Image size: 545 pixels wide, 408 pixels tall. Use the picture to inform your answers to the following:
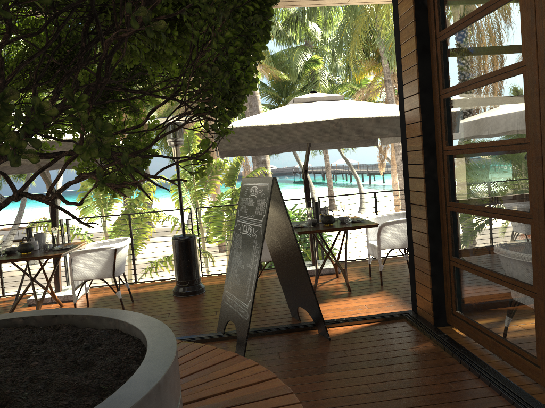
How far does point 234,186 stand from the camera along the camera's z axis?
1166 cm

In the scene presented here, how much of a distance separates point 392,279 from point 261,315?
1.85 m

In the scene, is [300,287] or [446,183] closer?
[446,183]

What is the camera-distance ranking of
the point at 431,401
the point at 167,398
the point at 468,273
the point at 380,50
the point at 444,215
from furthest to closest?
the point at 380,50 > the point at 444,215 > the point at 468,273 > the point at 431,401 > the point at 167,398

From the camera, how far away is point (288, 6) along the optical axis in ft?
14.7

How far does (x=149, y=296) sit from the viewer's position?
230 inches

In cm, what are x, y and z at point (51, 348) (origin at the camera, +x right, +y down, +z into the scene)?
(-86, 60, 183)

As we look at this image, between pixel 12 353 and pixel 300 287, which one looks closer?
pixel 12 353

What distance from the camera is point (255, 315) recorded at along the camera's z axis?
4740 mm

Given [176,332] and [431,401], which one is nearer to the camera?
[431,401]

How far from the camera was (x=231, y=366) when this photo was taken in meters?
2.27

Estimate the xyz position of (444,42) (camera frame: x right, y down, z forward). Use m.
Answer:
(1.34, -1.20, 3.69)

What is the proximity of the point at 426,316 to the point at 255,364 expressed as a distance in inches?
92.2

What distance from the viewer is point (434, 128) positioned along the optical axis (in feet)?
12.8

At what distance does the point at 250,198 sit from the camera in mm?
4078

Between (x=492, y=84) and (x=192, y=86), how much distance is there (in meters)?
2.58

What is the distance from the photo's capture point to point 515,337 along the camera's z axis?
308cm

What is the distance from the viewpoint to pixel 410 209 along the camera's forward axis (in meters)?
4.27

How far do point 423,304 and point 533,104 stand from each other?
2.10 m

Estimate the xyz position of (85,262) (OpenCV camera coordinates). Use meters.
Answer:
(-2.00, 0.72, 5.07)

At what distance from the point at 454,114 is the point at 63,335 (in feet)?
10.0

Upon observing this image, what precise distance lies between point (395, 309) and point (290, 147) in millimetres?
3035

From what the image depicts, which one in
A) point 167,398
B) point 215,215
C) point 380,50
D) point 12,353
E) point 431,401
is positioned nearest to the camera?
point 167,398
